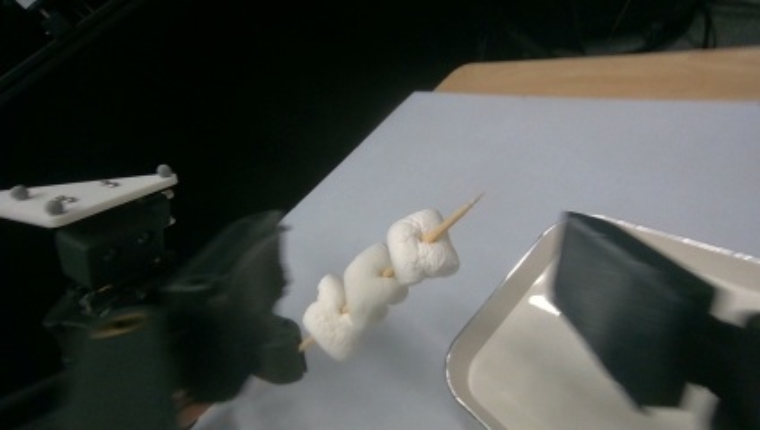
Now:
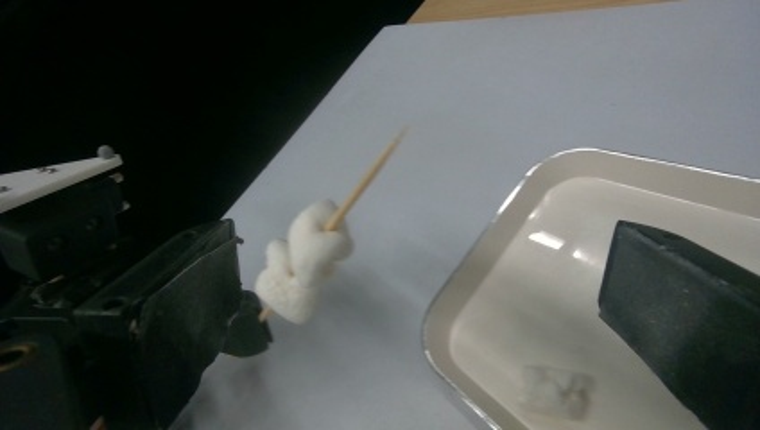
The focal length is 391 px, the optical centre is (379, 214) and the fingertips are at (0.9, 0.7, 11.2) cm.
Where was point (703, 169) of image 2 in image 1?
[695, 240]
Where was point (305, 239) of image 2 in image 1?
[362, 282]
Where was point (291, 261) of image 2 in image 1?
[344, 300]
